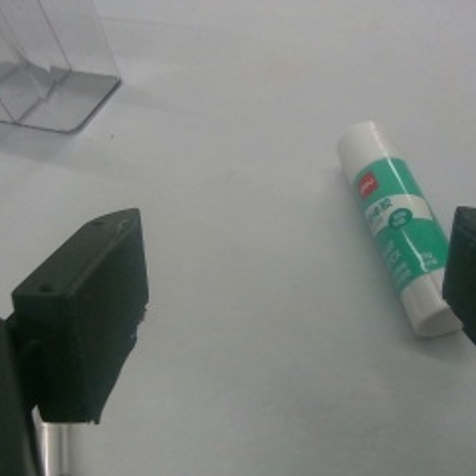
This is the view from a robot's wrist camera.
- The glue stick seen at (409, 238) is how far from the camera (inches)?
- Approximately 6 inches.
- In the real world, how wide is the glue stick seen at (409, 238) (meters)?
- Approximately 0.02 meters.
